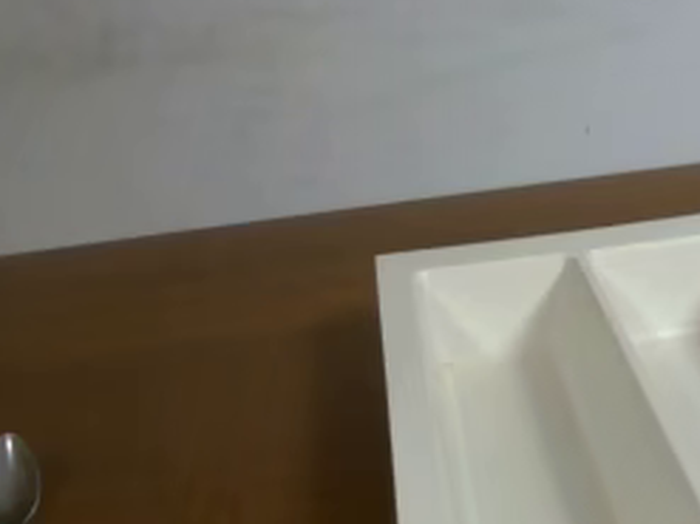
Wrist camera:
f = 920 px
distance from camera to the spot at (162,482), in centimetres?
39.6 centimetres

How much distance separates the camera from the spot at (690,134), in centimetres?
61.8 centimetres

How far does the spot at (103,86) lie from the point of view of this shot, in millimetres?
600 millimetres

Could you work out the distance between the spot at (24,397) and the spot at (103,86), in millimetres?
222 millimetres

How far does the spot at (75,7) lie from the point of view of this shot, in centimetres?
57.9 centimetres

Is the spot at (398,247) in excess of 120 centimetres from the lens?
no

